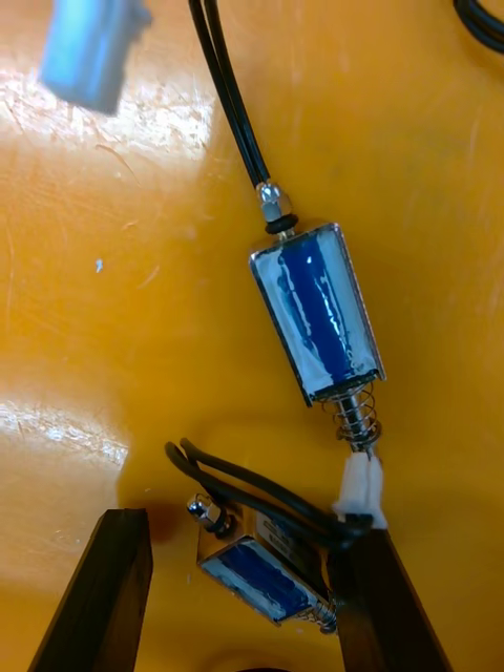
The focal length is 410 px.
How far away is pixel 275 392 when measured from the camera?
91mm

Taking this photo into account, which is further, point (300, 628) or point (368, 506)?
point (300, 628)

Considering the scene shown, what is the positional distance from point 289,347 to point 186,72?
0.052 meters

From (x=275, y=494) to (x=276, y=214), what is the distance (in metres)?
0.062

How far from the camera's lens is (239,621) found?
0.113 meters

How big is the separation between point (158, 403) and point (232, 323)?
25mm

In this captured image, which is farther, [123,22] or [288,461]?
[288,461]

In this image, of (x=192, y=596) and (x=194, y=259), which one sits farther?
(x=192, y=596)

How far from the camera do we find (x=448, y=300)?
8.4 cm

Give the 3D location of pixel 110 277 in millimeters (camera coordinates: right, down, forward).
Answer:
(-27, -10, 84)

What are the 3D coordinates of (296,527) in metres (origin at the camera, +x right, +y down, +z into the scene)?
(0.012, 0.045, 0.091)

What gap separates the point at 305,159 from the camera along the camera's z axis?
7.7 cm

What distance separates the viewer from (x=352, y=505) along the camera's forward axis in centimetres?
8.7

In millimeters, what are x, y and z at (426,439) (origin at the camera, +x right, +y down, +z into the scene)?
(42, 26, 94)

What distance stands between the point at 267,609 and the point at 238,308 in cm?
7.0

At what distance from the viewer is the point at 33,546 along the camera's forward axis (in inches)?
4.22

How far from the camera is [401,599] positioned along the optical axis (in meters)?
0.074

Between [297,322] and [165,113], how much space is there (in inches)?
1.78

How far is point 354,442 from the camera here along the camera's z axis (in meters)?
0.083

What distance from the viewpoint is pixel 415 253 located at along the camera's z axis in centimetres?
8.1

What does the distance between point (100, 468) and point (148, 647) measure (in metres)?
0.062
